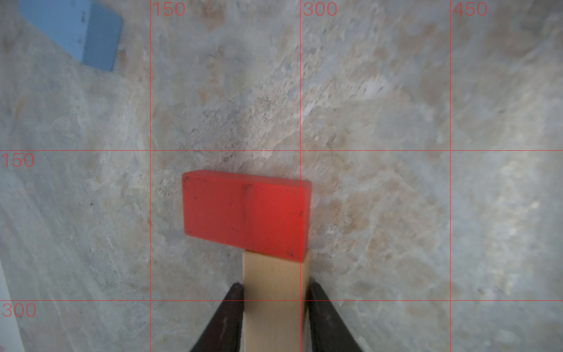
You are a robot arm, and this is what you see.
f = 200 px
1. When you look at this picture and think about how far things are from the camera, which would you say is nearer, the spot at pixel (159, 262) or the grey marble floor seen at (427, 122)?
The grey marble floor seen at (427, 122).
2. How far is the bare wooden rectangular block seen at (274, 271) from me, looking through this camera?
8.3 cm.
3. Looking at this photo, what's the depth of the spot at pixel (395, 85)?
7.3 cm.
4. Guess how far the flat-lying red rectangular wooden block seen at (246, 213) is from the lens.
8.5 cm.
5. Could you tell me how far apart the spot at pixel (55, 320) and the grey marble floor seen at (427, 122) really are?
33.0 cm.
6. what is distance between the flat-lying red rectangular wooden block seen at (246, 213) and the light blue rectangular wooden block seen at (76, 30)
12.6 cm.
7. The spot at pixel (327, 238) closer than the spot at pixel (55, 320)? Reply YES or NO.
YES.
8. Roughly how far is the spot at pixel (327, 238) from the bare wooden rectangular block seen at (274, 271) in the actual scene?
2.7 cm.
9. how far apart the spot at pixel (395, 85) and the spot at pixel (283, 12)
5.3 cm.
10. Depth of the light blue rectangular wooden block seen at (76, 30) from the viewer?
10.2 cm.
